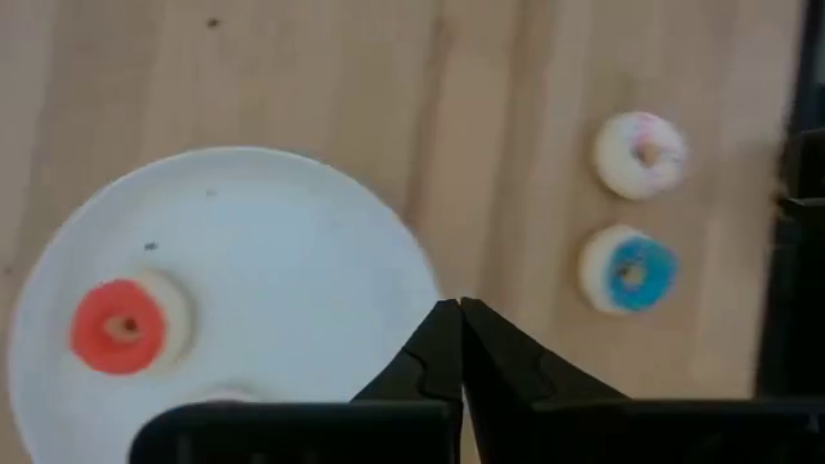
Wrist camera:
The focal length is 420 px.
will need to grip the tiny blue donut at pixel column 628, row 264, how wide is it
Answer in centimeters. 4.9 centimeters.
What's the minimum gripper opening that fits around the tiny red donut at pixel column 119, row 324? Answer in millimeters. 40 millimeters.
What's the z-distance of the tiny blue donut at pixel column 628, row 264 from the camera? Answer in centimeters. 23.0 centimeters.
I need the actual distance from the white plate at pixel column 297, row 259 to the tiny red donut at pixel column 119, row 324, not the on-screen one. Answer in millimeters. 85 millimeters.
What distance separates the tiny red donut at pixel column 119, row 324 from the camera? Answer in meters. 0.191 meters.
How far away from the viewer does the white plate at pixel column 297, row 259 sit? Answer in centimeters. 21.6 centimeters.
